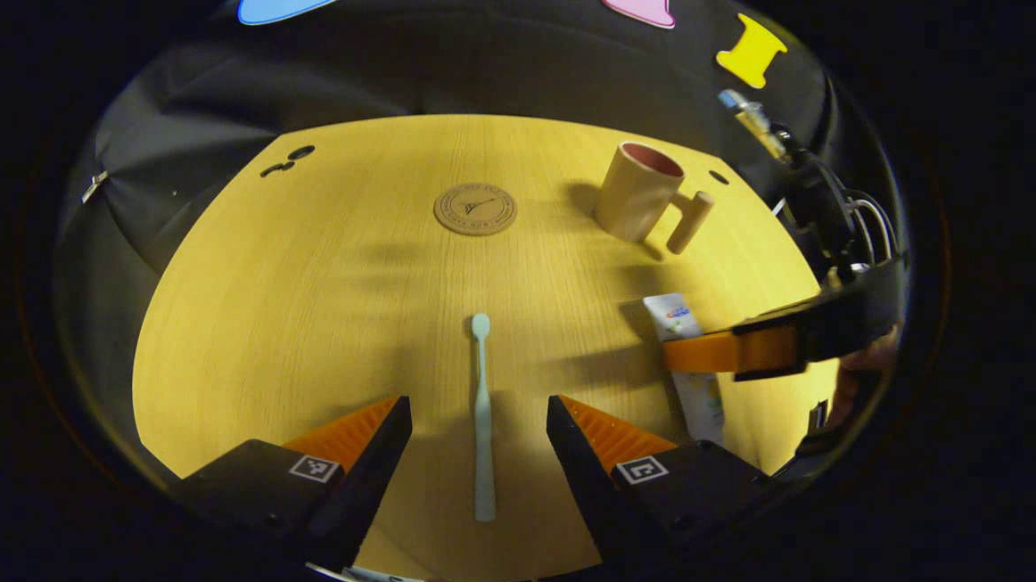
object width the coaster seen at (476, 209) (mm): 92
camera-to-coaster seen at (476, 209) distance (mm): 310
